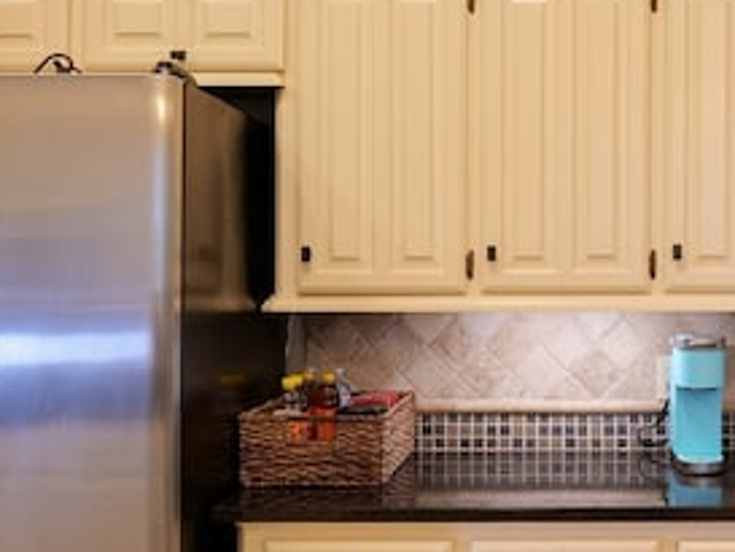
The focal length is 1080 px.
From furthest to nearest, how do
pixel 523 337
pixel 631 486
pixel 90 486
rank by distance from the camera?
pixel 523 337 > pixel 631 486 > pixel 90 486

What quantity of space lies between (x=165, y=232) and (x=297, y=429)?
1.91ft

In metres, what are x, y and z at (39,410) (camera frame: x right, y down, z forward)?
(-0.57, 0.24, 1.93)

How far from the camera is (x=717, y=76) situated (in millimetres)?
2481

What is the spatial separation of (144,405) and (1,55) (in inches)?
44.6

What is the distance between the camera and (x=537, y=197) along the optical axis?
2515mm

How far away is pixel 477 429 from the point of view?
2.79m

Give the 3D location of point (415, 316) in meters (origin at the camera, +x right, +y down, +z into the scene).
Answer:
(0.13, 0.11, 2.84)

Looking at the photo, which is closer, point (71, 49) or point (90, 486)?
point (90, 486)

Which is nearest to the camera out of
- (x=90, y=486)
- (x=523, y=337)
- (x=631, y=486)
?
(x=90, y=486)

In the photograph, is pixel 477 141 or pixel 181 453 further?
pixel 477 141

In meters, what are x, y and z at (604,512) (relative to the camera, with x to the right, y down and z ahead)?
(0.47, 0.47, 2.09)

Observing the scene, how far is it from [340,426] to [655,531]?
710 millimetres

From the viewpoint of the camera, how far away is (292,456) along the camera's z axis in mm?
2325

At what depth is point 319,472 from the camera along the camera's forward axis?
91.5 inches

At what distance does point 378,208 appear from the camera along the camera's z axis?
8.36 ft

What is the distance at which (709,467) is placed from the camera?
2.46 metres

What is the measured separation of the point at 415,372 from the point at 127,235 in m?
1.08

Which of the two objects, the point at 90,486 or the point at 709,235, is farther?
the point at 709,235

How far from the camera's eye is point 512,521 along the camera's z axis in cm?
211

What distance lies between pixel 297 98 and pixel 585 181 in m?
0.70

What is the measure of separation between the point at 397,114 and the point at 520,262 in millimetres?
448

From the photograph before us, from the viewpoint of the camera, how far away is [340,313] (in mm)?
2838
